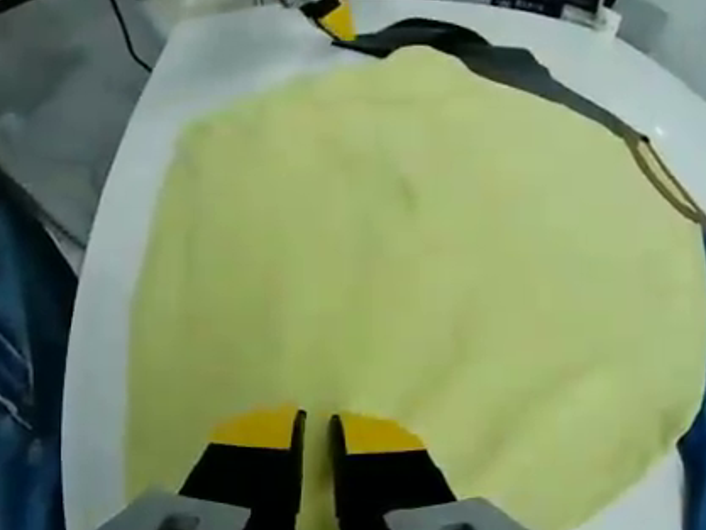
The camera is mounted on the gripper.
[request] What's the camera depth reading for the spot at pixel (x=271, y=224)? No need to be exact.
[reply] 184 mm.
[request] Looking at this photo, would you say the yellow shirt located at (x=427, y=281) is nearer to the camera than the spot at pixel (x=143, y=375)? Answer yes or no.
[reply] No.
[request] Is the camera closer to the spot at pixel (x=493, y=368) than to the spot at pixel (x=369, y=436)? Answer yes or no.
[reply] No.
[request] Give me the range from the camera to the spot at pixel (x=422, y=204). No need to be exact.
[reply] 198 mm.
[request] Does the gap between the lens and the spot at pixel (x=104, y=353) exceed 300 mm? Answer yes or no.
[reply] No.
[request] What is the distance between the camera and the spot at pixel (x=325, y=354)? No need to be exact.
[reply] 143 mm.
[request] Tell me how far it is between the yellow shirt located at (x=427, y=281) and the spot at pixel (x=104, y=353). No need to be exact.
[reply] 157 mm.
